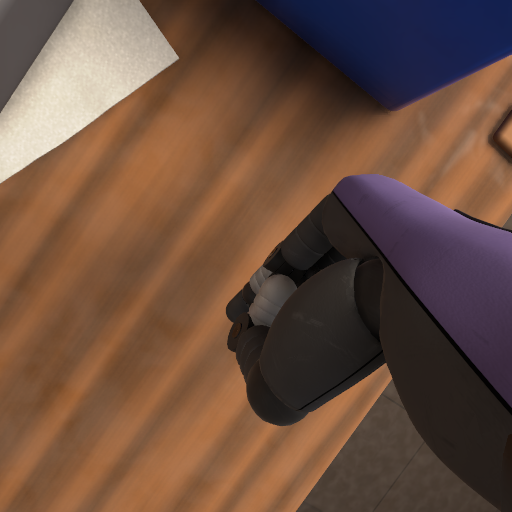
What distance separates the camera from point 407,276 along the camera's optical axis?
6.9 cm

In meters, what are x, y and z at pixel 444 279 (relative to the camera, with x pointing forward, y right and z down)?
(0.063, 0.036, 0.004)

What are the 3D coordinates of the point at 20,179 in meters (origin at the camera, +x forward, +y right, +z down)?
(0.235, -0.167, -0.054)

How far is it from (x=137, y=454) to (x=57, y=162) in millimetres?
241

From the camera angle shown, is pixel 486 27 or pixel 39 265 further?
pixel 39 265

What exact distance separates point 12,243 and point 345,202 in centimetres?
24.4

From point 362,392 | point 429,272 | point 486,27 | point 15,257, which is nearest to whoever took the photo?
point 429,272

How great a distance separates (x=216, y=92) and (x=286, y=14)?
0.071m

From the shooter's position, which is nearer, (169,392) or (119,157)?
(119,157)

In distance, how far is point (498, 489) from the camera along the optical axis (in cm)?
5.0

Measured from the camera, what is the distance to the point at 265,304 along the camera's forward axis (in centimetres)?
13.4

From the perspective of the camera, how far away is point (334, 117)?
0.861 feet

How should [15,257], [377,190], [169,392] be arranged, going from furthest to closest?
[169,392] > [15,257] > [377,190]

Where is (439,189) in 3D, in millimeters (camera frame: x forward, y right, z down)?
(285, 158, -57)

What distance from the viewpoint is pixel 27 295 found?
0.247 m

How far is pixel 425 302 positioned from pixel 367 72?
229mm

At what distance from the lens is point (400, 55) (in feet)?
0.670

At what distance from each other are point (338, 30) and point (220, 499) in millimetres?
384

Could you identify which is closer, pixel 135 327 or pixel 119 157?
pixel 119 157

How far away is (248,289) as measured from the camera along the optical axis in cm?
16.1

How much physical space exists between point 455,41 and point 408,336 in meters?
0.184

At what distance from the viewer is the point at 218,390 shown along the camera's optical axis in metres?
0.282

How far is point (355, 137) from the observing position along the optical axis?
10.52 inches
